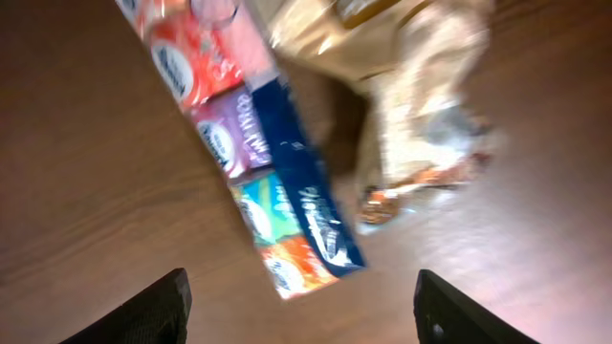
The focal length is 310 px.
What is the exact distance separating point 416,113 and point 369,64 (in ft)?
0.16

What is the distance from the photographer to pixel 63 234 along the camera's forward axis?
28.3cm

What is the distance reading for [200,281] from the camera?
0.980 ft

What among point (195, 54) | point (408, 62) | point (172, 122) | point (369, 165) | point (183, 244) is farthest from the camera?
point (183, 244)

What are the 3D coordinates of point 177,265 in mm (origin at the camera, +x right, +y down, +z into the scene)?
(-119, 89, 293)

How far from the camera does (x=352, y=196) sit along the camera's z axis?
0.911ft

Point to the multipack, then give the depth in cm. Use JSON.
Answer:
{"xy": [258, 182], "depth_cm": 20.7}

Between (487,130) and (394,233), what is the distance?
12.1 centimetres

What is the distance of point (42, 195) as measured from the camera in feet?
0.89

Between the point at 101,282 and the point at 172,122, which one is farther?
the point at 101,282

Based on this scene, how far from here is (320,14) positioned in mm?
212

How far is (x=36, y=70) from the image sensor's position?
0.804ft

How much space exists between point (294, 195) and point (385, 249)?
0.436 feet

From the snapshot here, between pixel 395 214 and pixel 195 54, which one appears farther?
pixel 395 214

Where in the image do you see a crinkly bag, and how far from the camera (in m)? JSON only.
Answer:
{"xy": [420, 105], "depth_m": 0.224}

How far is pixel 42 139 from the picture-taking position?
26.0 centimetres

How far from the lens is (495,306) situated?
0.31 meters

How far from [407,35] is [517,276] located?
0.26 meters

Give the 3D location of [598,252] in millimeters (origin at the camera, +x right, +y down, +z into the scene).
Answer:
(286, 79, 299)
